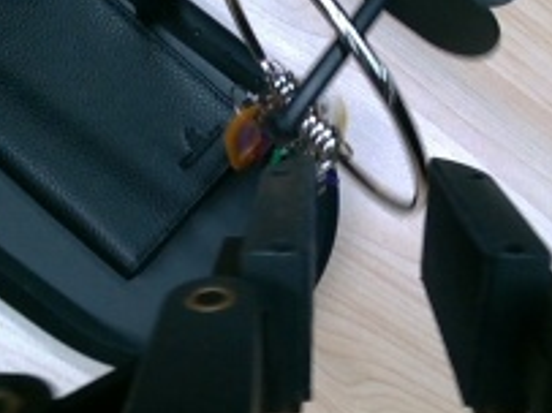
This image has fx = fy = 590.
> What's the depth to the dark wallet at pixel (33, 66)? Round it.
The dark wallet at pixel (33, 66) has a depth from the camera of 27cm.
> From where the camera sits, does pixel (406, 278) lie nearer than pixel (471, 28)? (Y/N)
N
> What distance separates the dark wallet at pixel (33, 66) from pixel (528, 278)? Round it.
The 3D distance between the dark wallet at pixel (33, 66) and pixel (528, 278) comes to 25cm.
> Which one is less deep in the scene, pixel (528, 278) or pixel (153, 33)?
Of pixel (153, 33) and pixel (528, 278), the one nearer the lens is pixel (528, 278).
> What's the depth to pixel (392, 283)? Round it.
The distance between the lens and pixel (392, 283) is 30cm.
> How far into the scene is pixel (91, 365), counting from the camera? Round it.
The depth of pixel (91, 365) is 29cm.
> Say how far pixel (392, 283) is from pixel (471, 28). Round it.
Pixel (392, 283) and pixel (471, 28) sit about 20cm from each other.
